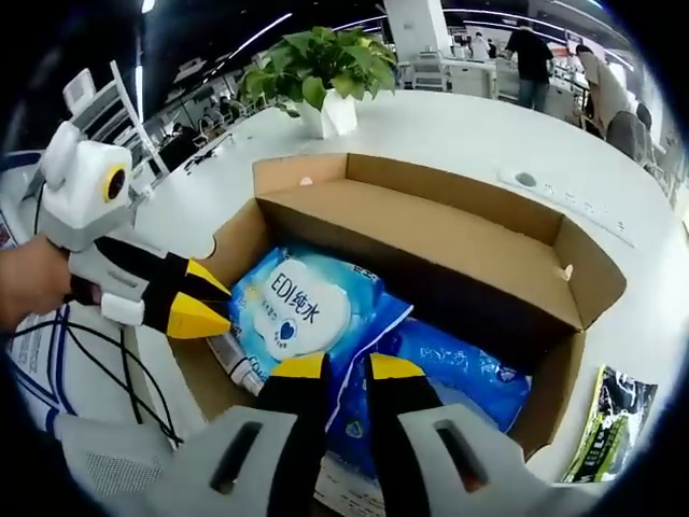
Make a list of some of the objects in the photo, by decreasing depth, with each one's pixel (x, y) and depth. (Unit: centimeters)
- green potted plant: [317, 75], 36.3 cm
- blue wet wipes pack: [297, 301], 17.1 cm
- cardboard box: [506, 274], 11.0 cm
- blue wet wipes pack: [459, 372], 10.8 cm

